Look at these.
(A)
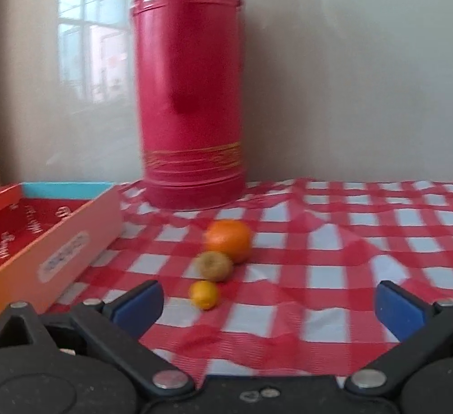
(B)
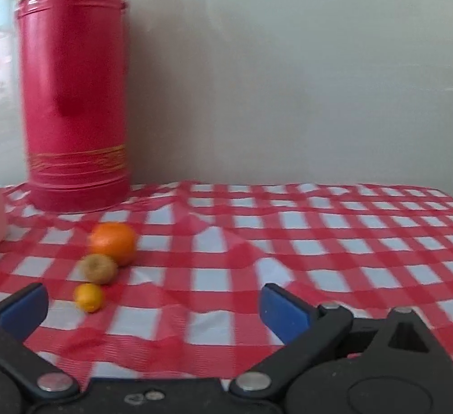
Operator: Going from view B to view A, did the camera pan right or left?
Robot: left
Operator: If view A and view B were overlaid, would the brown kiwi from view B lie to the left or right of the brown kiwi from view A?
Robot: left
